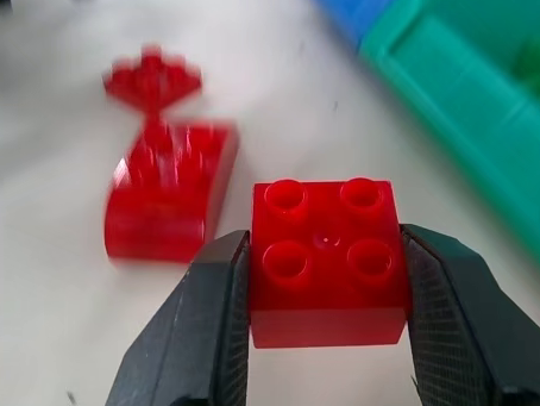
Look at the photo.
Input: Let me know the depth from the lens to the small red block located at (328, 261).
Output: 9.0 centimetres.
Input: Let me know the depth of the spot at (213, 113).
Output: 22.4 centimetres.
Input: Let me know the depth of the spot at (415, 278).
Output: 8.4 centimetres.
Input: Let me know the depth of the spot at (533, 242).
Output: 12.4 centimetres.
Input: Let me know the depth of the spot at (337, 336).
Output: 9.5 centimetres.
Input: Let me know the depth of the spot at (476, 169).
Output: 14.3 centimetres.
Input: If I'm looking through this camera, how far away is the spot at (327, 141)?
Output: 20.2 centimetres.
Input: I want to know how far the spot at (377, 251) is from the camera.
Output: 9.0 centimetres.
